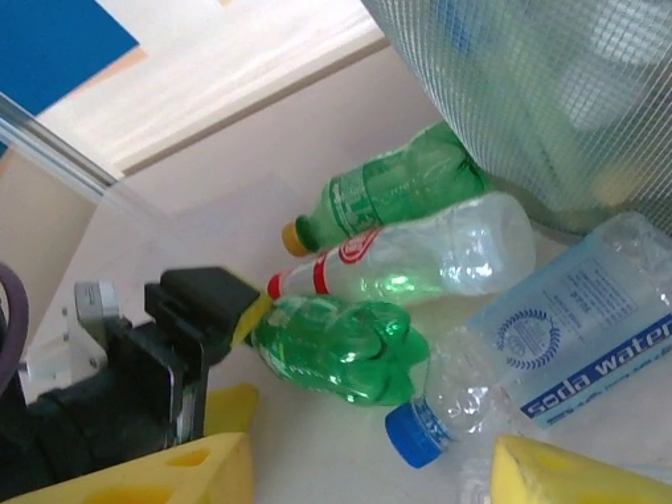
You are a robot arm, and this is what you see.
Q1. Which is further off, the surface at column 113, row 461 or the surface at column 281, row 312?
A1. the surface at column 281, row 312

Q2. How do the surface at column 234, row 240 and the surface at column 361, row 331 compare, which is closer to the camera?
A2. the surface at column 361, row 331

Q3. Tell me the distance between the camera and the surface at column 458, row 311. Use cm. Roughly is fine.
A3. approximately 32 cm

Q4. What is the distance between the camera and the surface at column 196, row 468 in cm? Roughly is fine.
A4. approximately 8 cm

Q5. Say how far the surface at column 458, row 311 is from the surface at column 311, row 463. Use cm. Roughly is fine.
A5. approximately 14 cm

